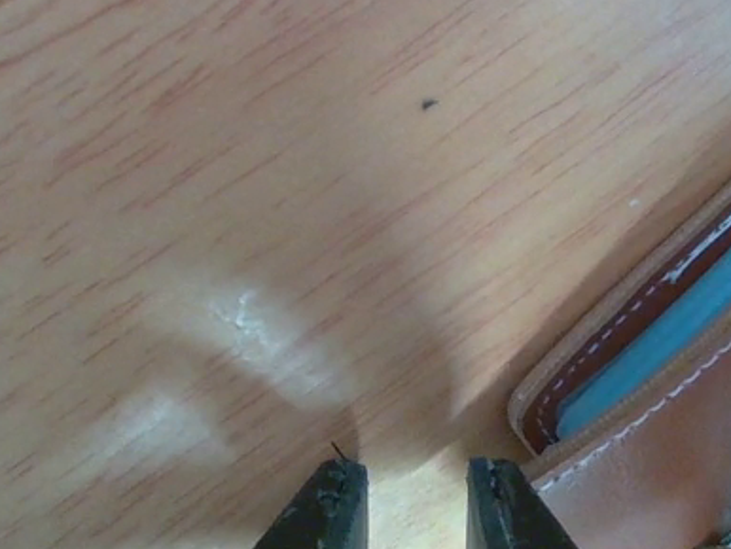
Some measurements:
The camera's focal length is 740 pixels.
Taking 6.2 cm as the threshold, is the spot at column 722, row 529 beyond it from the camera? Yes
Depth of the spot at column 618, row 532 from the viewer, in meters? ~0.107 m
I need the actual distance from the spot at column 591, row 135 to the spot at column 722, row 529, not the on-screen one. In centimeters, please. ~7.1 cm
